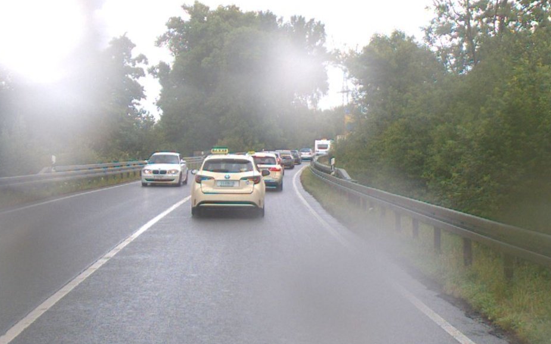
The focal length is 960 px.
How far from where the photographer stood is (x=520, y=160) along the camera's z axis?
16.7m

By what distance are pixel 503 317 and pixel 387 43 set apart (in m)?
48.6

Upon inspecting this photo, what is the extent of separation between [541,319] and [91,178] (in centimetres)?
3508

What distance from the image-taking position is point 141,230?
18758 mm

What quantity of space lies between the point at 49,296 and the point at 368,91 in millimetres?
46048

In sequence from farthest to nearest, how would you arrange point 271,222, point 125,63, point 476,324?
point 125,63, point 271,222, point 476,324

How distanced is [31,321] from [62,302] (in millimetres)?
1290

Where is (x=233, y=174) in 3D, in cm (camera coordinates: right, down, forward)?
(-98, 6, 2209)

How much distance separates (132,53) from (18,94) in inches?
543

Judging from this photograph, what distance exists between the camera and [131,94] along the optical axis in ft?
198

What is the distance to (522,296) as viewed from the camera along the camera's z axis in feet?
31.5

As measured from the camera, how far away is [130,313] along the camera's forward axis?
900cm

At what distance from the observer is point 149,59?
6000 centimetres

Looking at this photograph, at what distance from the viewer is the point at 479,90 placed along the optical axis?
77.5 ft

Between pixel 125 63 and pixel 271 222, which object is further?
pixel 125 63

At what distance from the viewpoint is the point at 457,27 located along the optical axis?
38.5 meters

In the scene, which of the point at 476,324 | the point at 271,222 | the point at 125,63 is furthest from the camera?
the point at 125,63

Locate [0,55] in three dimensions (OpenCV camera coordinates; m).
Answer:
(-13.51, -5.49, 46.84)

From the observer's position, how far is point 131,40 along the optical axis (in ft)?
200

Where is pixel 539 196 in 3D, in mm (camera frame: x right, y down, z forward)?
(3587, 312, 13194)

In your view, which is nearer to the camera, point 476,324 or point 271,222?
point 476,324

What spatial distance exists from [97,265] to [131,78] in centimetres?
4730
